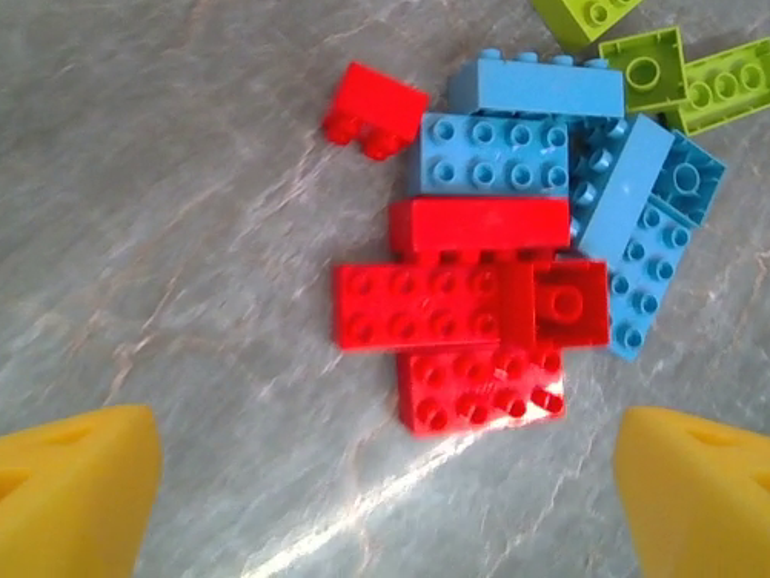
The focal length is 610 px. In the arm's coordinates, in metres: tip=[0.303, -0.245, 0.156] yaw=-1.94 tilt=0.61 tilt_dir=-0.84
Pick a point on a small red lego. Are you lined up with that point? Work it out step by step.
Small red lego: pixel (480, 386)
Spot straight below the gripper: (277, 334)
Gap right in the picture ~ 0.076 m
Gap up in the picture ~ -0.022 m
Picture right, in the arm's axes = (cos(yaw), sin(yaw)) = (cos(-1.94), sin(-1.94)) = (-0.361, -0.933)
Picture up, in the arm's axes = (-sin(yaw), cos(yaw)) = (0.933, -0.361)
Move = gap right * picture right + gap up * picture up = 0.076 * (-0.361, -0.933) + (-0.022) * (0.933, -0.361) = (-0.048, -0.063) m
Goal = tip + move = (0.303, -0.245) + (-0.048, -0.063) = (0.255, -0.308) m
Distance to move = sqrt((-0.048)**2 + (-0.063)**2) = 0.079 m
Lined up (within 0.02 m)? 0.079 >= 0.02, so no
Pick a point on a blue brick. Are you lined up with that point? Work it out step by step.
Blue brick: pixel (469, 156)
Spot straight below the gripper: (277, 334)
Gap right in the picture ~ 0.072 m
Gap up in the picture ~ 0.067 m
Picture right, in the arm's axes = (cos(yaw), sin(yaw)) = (cos(-1.94), sin(-1.94)) = (-0.361, -0.933)
Picture up, in the arm's axes = (-sin(yaw), cos(yaw)) = (0.933, -0.361)
Move = gap right * picture right + gap up * picture up = 0.072 * (-0.361, -0.933) + 0.067 * (0.933, -0.361) = (0.037, -0.091) m
Goal = tip + move = (0.303, -0.245) + (0.037, -0.091) = (0.340, -0.336) m
Distance to move = sqrt(0.037**2 + (-0.091)**2) = 0.098 m
Lined up (within 0.02 m)? 0.098 >= 0.02, so no
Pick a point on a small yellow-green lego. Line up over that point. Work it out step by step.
Small yellow-green lego: pixel (581, 2)
Spot straight below the gripper: (277, 334)
Gap right in the picture ~ 0.125 m
Gap up in the picture ~ 0.135 m
Picture right, in the arm's axes = (cos(yaw), sin(yaw)) = (cos(-1.94), sin(-1.94)) = (-0.361, -0.933)
Picture up, in the arm's axes = (-sin(yaw), cos(yaw)) = (0.933, -0.361)
Move = gap right * picture right + gap up * picture up = 0.125 * (-0.361, -0.933) + 0.135 * (0.933, -0.361) = (0.081, -0.165) m
Goal = tip + move = (0.303, -0.245) + (0.081, -0.165) = (0.384, -0.410) m
Distance to move = sqrt(0.081**2 + (-0.165)**2) = 0.184 m
Lined up to begin with (within 0.02 m)? 0.184 >= 0.02, so no
